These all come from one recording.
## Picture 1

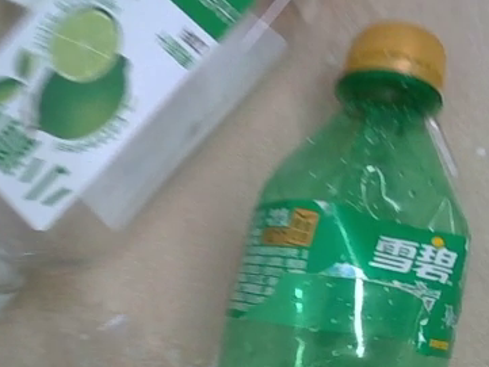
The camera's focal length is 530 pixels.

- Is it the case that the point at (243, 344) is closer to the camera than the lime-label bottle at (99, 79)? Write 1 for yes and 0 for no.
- 1
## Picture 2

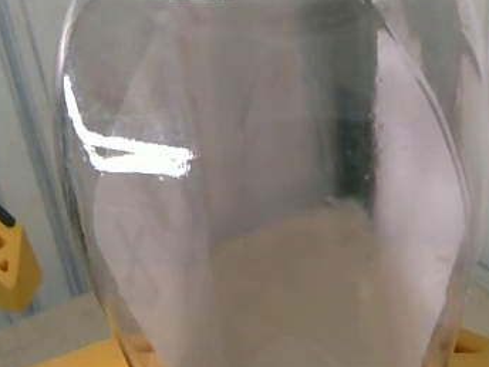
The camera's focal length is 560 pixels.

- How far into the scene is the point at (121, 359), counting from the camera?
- Roughly 78 mm from the viewpoint.
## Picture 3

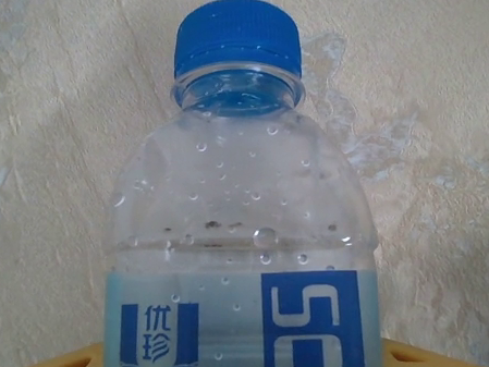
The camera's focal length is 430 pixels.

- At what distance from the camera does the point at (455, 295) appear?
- The depth is 131 mm.
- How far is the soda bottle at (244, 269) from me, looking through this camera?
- Looks like 70 mm.
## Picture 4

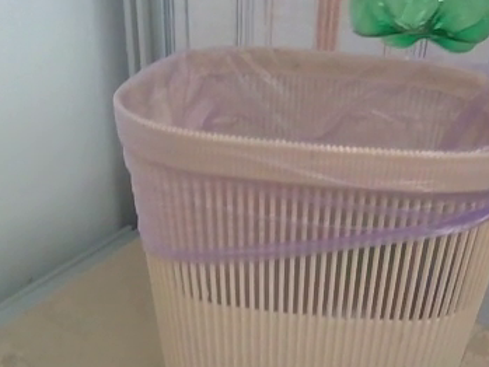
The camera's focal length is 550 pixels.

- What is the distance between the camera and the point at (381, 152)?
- Approximately 242 mm.
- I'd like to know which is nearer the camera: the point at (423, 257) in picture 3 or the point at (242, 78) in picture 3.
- The point at (242, 78) in picture 3.
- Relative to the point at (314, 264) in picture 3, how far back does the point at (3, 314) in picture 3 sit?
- The point at (3, 314) in picture 3 sits 44 mm further back.
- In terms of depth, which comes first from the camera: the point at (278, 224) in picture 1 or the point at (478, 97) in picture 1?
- It's the point at (278, 224) in picture 1.
